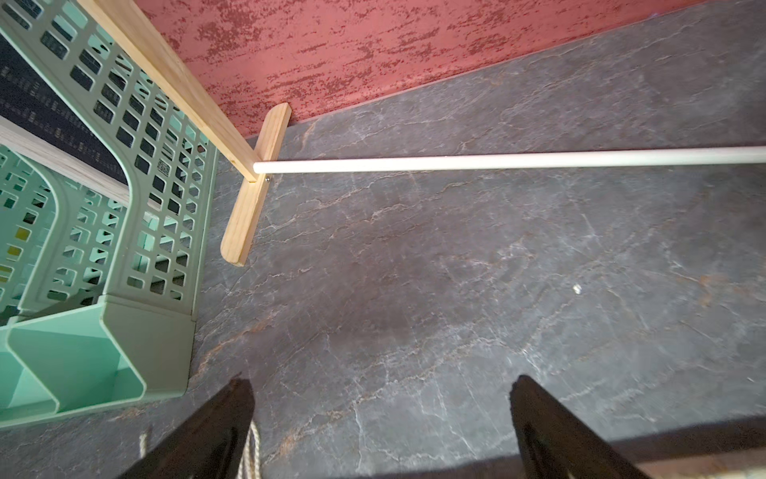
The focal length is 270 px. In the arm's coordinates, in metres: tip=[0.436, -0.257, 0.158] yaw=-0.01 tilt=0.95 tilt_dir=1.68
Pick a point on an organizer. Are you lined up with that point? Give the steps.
Organizer: at (91, 336)
Going straight down, the gripper lands at: (409, 385)
Gap right in the picture ≈ -0.300 m
Gap up in the picture ≈ 0.040 m
Picture right, in the arm's axes = (cos(yaw), sin(yaw)) = (cos(-0.01), sin(-0.01)) = (1.000, -0.010)
Picture up, in the arm's axes = (-sin(yaw), cos(yaw)) = (0.010, 1.000)
Move = gap right * picture right + gap up * picture up = -0.300 * (1.000, -0.010) + 0.040 * (0.010, 1.000) = (-0.300, 0.043) m
Goal = tip + move = (0.436, -0.257) + (-0.300, 0.043) = (0.136, -0.214) m
Distance to move = sqrt((-0.300)^2 + 0.043^2) = 0.303 m
Lined up (within 0.02 m)? 0.303 >= 0.02, so no
